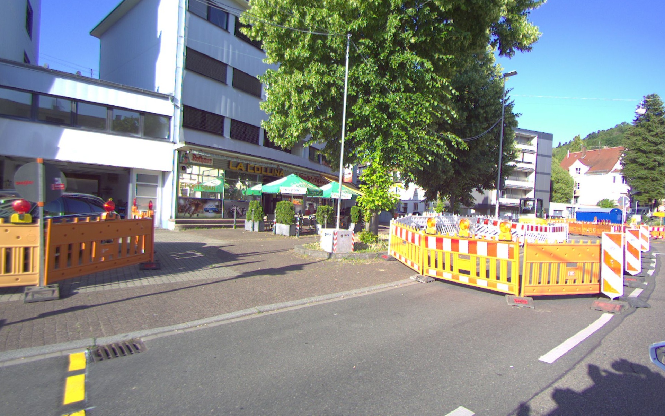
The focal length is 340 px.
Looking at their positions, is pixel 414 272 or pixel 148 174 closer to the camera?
pixel 414 272

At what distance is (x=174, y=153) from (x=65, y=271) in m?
11.2

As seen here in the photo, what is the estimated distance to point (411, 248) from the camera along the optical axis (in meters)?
8.13

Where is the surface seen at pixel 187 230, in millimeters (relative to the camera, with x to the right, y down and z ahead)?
(-6430, 844, 14861)

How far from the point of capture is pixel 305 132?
11054mm

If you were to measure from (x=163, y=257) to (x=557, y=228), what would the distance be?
1824 centimetres

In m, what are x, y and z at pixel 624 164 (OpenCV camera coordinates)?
(55.74, -8.54, 65.54)

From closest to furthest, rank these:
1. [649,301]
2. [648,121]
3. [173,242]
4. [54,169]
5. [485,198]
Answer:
[649,301], [173,242], [54,169], [485,198], [648,121]

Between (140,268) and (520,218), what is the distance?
18029 mm

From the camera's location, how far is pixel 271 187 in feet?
53.7

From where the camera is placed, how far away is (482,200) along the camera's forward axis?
52140 mm

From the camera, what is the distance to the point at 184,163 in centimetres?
1644

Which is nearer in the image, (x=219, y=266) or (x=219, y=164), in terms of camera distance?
(x=219, y=266)

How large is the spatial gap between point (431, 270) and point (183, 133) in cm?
1349

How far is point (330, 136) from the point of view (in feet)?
47.4

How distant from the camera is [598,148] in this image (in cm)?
7208

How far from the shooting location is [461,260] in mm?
10330

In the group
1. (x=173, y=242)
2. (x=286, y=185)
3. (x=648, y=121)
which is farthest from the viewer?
(x=648, y=121)

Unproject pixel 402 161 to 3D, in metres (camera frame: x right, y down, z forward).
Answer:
(2.13, -1.50, 10.75)

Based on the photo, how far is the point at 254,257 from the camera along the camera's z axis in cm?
909

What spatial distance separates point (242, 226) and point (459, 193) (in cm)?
1465

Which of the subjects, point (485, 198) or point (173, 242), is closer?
point (173, 242)

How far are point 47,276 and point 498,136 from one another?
18.2 metres
